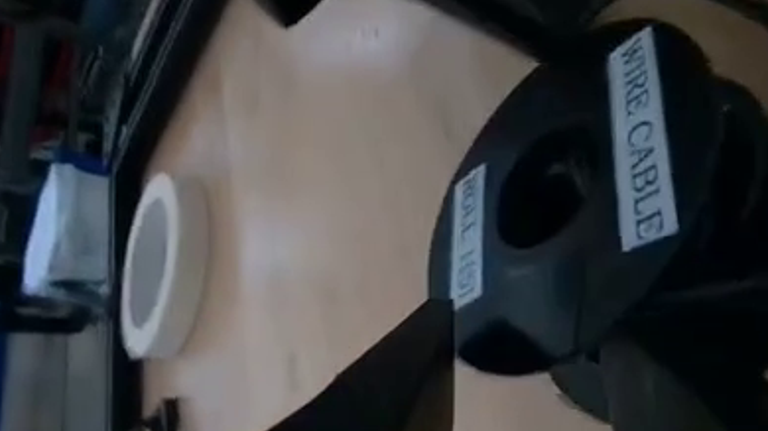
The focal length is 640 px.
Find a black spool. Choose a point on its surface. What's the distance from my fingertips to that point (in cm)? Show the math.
Where the fingertips would meet: pixel (537, 329), depth: about 11.0 cm
Black spool: pixel (564, 284), depth: about 10.2 cm
Ahead = object depth - fingertip depth = 10.2 - 11.0 = -0.8 cm
Right of the fingertips: about 0.4 cm
Down from the fingertips: about -0.8 cm
Distance = sqrt(ahead^2 + right^2 + down^2) = sqrt((-0.8)^2 + 0.4^2 + (-0.8)^2) = 1.2 cm
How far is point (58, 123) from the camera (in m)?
3.52
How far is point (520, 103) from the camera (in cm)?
13.1
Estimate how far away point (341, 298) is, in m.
0.24
